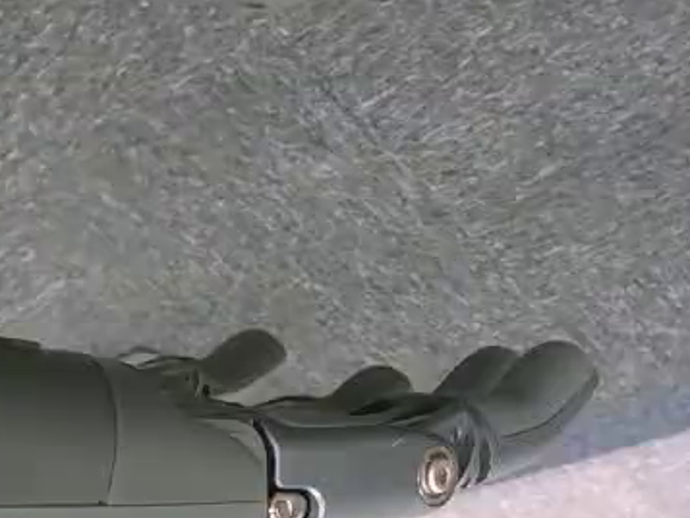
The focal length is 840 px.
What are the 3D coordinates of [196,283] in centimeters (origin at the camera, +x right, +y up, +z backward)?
(-18.4, -3.0, -104.6)

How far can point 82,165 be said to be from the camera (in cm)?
93.9

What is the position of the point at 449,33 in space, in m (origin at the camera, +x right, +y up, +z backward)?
(0.096, 0.207, -0.769)

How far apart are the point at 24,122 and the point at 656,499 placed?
1.008m

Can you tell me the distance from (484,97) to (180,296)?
476 mm

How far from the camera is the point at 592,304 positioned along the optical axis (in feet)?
3.211

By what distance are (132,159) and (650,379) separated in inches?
27.08

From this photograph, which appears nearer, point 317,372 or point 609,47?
point 609,47

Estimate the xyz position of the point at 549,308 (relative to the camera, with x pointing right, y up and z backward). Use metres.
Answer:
(0.244, -0.059, -0.991)

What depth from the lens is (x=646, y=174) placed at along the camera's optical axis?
0.845 m

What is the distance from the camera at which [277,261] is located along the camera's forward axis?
1002 mm

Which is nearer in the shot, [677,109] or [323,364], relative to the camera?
[677,109]

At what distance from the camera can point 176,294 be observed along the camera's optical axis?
1066 millimetres

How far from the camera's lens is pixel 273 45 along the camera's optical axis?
80.4 cm

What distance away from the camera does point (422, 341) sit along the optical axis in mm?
1066

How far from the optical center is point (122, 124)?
893mm

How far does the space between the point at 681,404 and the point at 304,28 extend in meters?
0.690

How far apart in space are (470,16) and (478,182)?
189 mm

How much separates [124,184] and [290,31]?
11.22 inches

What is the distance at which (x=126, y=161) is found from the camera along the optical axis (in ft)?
3.044
